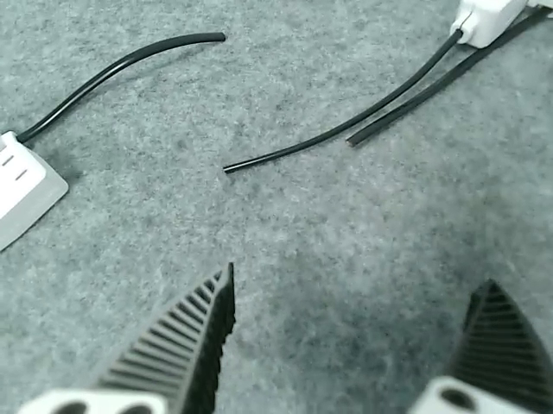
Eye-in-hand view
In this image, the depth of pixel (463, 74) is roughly nineteen centimetres.
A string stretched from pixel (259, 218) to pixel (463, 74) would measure twelve centimetres.
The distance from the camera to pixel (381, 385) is fifteen centimetres.
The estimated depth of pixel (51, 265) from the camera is nineteen centimetres.
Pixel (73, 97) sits twenty-one centimetres from the camera.
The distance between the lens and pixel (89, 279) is eighteen centimetres.
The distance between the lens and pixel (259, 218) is eighteen centimetres.
